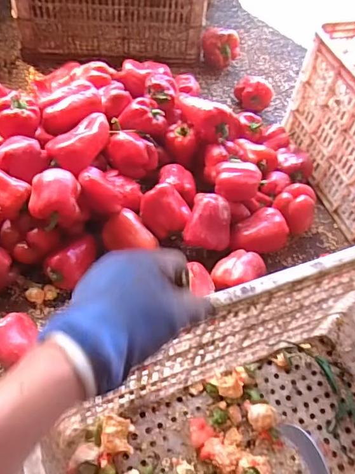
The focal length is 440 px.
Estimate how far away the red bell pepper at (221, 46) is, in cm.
117.3
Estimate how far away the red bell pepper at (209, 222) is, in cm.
78.6
